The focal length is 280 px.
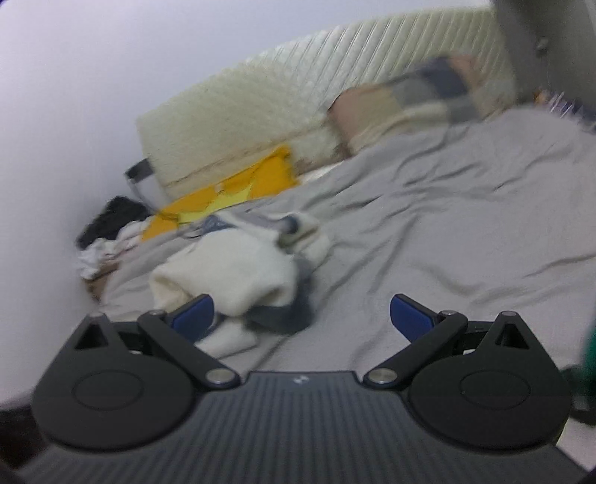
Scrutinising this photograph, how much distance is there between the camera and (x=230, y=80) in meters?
1.005

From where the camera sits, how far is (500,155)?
591mm

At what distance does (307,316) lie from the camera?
1.303 ft

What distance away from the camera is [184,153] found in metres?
1.118

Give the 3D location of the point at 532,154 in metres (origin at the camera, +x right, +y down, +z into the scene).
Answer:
(0.609, -0.206, 0.527)

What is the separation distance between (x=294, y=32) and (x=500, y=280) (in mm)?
1192

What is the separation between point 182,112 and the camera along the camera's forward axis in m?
1.051

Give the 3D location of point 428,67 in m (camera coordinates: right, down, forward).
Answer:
(0.503, -0.664, 0.889)

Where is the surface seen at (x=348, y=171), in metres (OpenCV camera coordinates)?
(0.126, -0.168, 0.753)

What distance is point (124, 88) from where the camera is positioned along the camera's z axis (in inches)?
40.70

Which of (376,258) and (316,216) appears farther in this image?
(316,216)

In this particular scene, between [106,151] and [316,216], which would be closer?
[316,216]

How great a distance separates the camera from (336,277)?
0.463 m

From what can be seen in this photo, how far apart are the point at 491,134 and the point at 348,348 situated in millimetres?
777

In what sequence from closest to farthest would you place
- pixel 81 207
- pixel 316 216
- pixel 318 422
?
pixel 318 422 < pixel 316 216 < pixel 81 207

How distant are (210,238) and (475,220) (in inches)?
19.11

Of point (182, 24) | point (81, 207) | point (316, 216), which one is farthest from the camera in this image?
point (81, 207)

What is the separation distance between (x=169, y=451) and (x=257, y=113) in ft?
3.834

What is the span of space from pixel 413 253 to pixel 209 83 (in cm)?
105.1

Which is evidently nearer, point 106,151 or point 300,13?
point 300,13

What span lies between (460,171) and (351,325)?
497mm

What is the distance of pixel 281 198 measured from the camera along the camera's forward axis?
754 mm

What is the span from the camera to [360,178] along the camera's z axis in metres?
0.734
